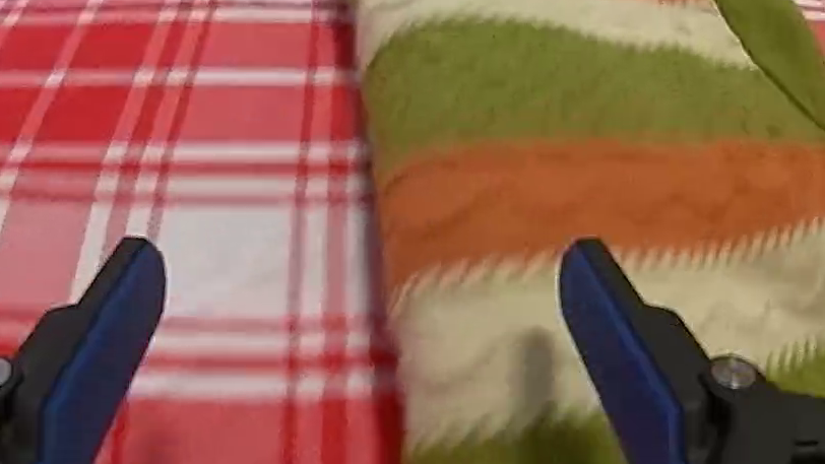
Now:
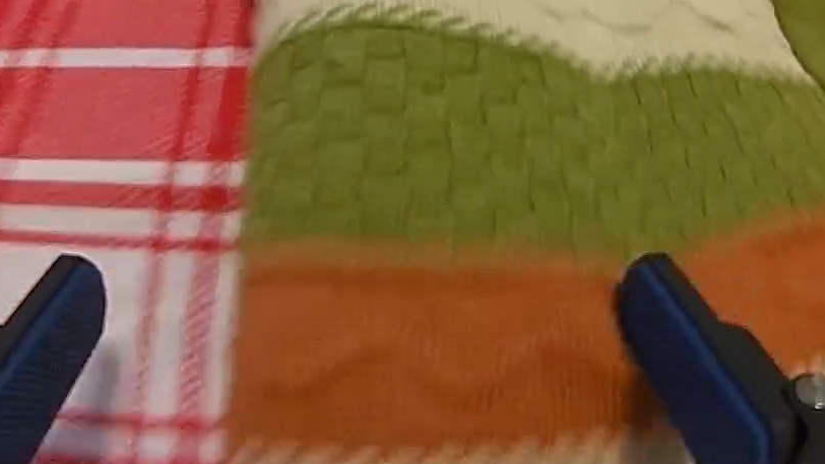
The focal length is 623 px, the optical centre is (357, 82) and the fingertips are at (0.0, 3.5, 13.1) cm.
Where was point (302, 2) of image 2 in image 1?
[391, 23]
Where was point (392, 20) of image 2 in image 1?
[457, 23]
